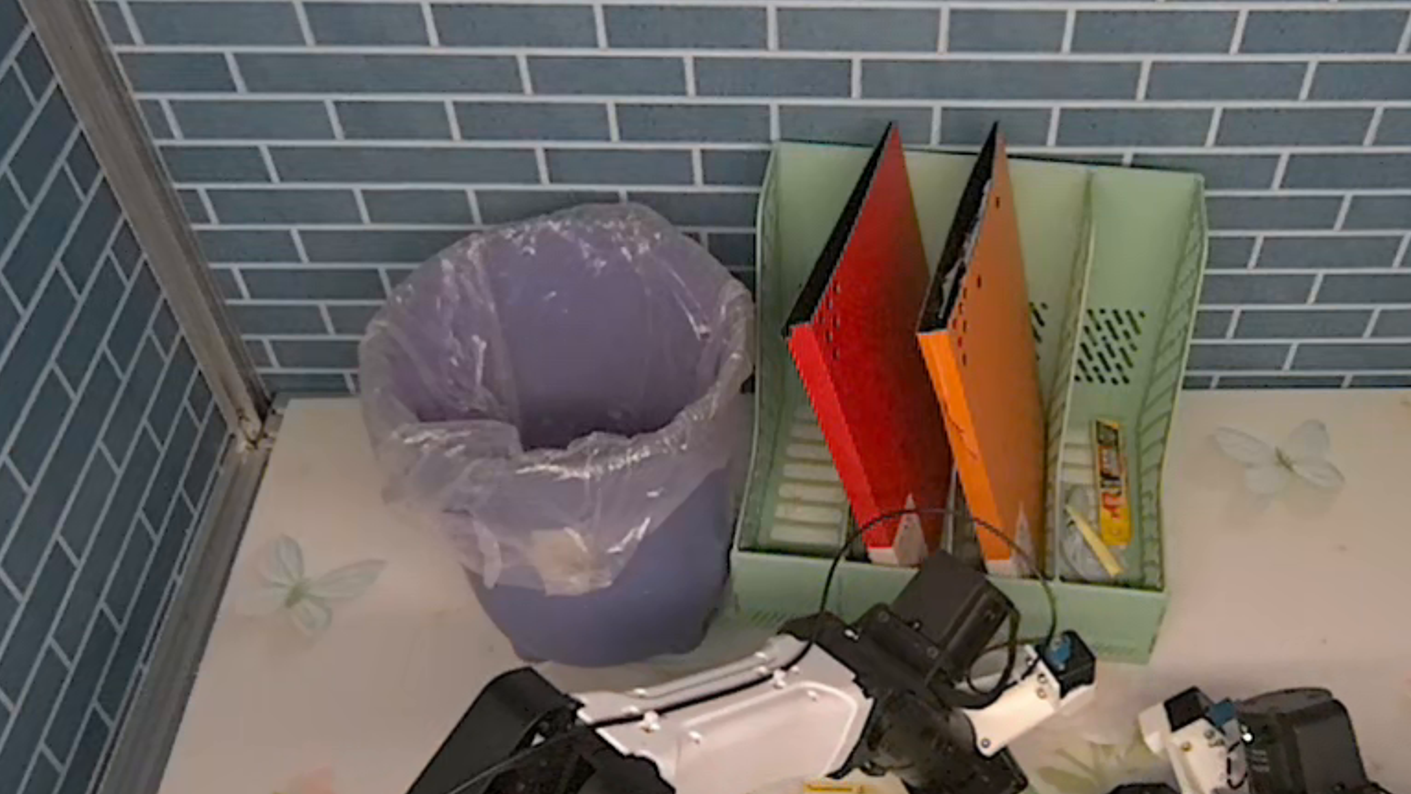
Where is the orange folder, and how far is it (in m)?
(975, 325), 0.879 m
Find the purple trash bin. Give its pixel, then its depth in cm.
(557, 400), 104.0 cm
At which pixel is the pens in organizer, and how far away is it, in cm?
(1113, 525), 112.9 cm
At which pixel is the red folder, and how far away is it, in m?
(868, 345), 0.873 m
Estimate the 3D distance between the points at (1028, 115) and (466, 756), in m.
0.700
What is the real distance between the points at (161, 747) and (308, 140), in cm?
47.8
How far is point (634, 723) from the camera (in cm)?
57.5
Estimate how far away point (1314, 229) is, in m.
1.125
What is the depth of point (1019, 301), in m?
1.106
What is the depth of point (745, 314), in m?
0.907
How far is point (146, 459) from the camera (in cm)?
111.6
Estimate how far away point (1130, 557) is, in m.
1.116
